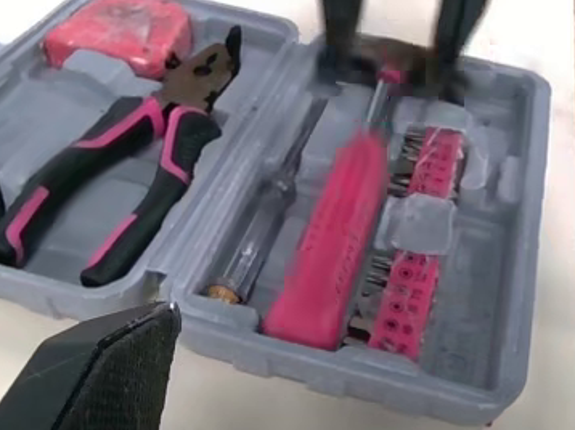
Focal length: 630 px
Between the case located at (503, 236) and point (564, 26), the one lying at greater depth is point (564, 26).
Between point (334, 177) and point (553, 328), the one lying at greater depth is point (334, 177).
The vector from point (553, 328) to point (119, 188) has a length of 17.4 cm.
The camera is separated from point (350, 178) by 25.5 cm.
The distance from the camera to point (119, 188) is 25.5 cm.
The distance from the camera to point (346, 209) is 24.2 cm.
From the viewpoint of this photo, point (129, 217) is 23.7 cm away.
